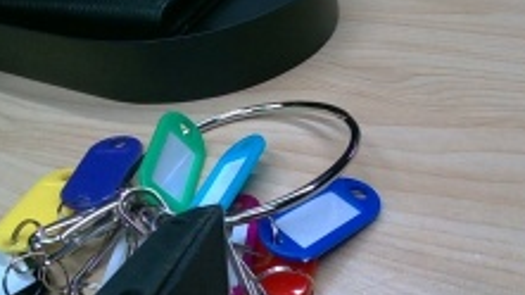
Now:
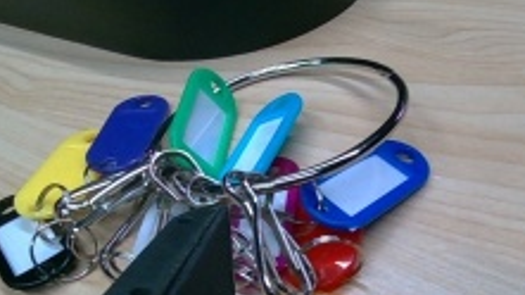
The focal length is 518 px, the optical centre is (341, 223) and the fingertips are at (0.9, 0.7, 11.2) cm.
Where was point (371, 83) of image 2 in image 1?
[331, 125]
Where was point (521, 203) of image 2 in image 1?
[464, 235]
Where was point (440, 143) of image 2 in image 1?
[392, 181]
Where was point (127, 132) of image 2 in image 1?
[100, 170]
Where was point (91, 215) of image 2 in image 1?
[63, 248]
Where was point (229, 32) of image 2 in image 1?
[202, 77]
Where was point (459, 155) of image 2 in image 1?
[409, 191]
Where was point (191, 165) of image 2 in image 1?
[157, 201]
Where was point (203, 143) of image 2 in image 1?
[173, 181]
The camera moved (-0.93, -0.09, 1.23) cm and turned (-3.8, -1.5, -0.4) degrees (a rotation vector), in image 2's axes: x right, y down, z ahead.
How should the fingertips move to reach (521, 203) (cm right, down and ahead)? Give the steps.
In image 1: (464, 235)
Lens distortion: small
Without the rotation = (464, 235) rotated by (3.8, 1.5, 0.4) degrees = (479, 202)
Shift in x = 479 - 521 = -42 px
Pixels from centre = 479 - 341 = 138 px
Depth = (focal length * move right - pixels from centre * move ahead) / shift = (518 * (-0.93) - 138 * 1.23) / (-42) = (-481.74 - 169.74) / (-42) = -651.48 / (-42) = 15.5 cm
Right of the camera = (x - centre x) * depth / focal length = (521 - 341) * 15.5 / 518 = 5.4 cm
Down from the camera = (y - centre y) * depth / focal length = (203 - 223) * 15.5 / 518 = -0.6 cm
From the fingertips = (right, down, depth) - fingertips = (5.4, -0.6, 15.5) - (0.9, 0.7, 11.2) = (4.5, -1.3, 4.3) cm
Between the fingers? no
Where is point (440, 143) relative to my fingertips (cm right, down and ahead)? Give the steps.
In image 1: (392, 181)
Lens distortion: small
Without the rotation = (392, 181) rotated by (3.8, 1.5, 0.4) degrees = (407, 146)
Shift in x = 407 - 440 = -33 px
Pixels from centre = 407 - 341 = 66 px
Depth = (focal length * move right - pixels from centre * move ahead) / shift = (518 * (-0.93) - 66 * 1.23) / (-33) = (-481.74 - 81.18) / (-33) = -562.92 / (-33) = 17.1 cm
Right of the camera = (x - centre x) * depth / focal length = (440 - 341) * 17.1 / 518 = 3.3 cm
Down from the camera = (y - centre y) * depth / focal length = (143 - 223) * 17.1 / 518 = -2.6 cm
From the fingertips = (right, down, depth) - fingertips = (3.3, -2.6, 17.1) - (0.9, 0.7, 11.2) = (2.4, -3.3, 5.9) cm
Between the fingers? no
